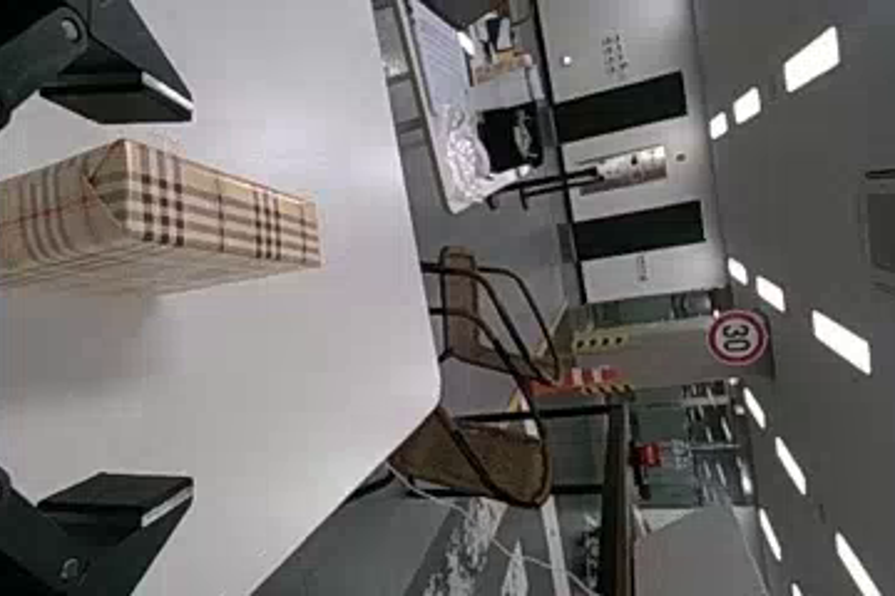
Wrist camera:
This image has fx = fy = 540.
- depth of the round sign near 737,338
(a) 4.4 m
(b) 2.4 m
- a
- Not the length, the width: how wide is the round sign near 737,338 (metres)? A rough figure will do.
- 0.5 m.
